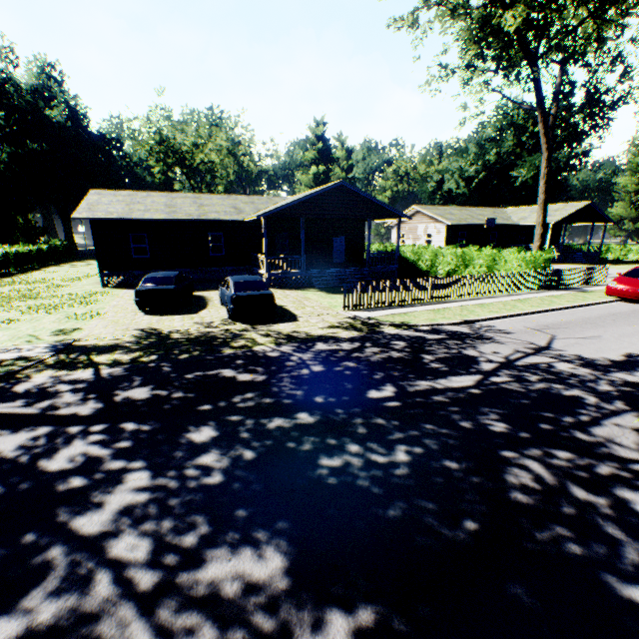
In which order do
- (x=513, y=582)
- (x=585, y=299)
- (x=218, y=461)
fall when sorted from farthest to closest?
(x=585, y=299)
(x=218, y=461)
(x=513, y=582)

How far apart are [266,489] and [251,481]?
0.28m

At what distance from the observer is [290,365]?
8570 millimetres

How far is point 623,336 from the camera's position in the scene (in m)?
10.8

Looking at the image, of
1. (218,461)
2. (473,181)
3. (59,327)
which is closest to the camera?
(218,461)

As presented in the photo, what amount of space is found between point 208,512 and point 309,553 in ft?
4.63

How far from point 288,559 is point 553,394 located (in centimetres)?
656

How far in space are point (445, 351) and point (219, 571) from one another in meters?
8.00

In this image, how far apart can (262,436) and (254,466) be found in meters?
0.74

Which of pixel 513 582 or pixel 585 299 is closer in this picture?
pixel 513 582

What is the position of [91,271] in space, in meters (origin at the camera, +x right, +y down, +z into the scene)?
(-22.77, -4.83, 31.89)

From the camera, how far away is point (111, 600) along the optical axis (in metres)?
3.11

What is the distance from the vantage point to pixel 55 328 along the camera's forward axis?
1218cm

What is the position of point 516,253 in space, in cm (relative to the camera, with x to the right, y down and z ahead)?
(1244, -419, 2016)

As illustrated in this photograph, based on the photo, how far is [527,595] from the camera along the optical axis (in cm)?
314

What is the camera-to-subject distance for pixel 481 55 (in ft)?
65.6

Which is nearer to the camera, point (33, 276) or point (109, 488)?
point (109, 488)

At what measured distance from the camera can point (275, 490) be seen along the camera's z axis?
4.42 m

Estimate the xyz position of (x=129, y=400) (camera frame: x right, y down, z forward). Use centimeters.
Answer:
(-406, 174, 681)

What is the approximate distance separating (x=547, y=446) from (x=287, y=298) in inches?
555

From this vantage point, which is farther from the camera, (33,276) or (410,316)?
(33,276)

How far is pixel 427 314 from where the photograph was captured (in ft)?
44.8

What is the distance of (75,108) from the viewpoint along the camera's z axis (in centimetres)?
6069
